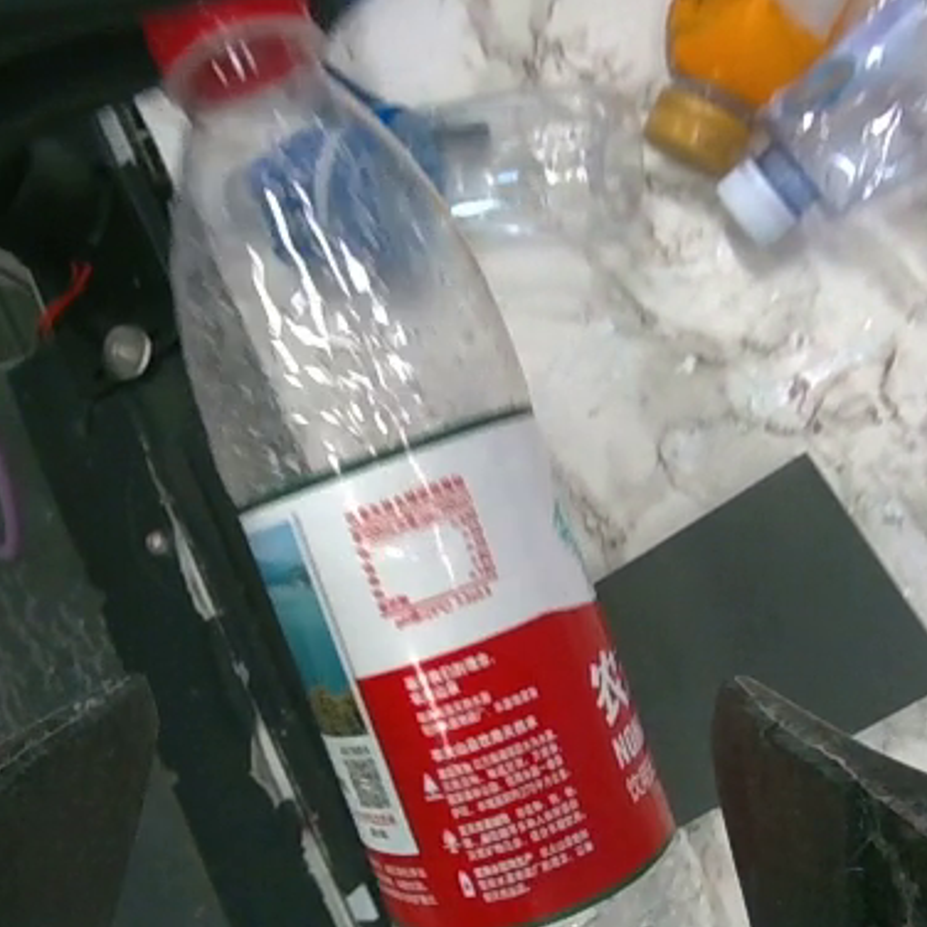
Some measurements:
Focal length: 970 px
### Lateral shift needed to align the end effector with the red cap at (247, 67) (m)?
left by 0.034

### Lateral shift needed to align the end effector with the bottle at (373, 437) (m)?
left by 0.010

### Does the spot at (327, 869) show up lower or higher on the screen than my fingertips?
lower

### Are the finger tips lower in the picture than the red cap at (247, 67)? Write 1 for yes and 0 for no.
1

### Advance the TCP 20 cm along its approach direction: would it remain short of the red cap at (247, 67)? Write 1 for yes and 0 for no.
0

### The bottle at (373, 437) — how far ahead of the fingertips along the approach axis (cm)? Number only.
4.5

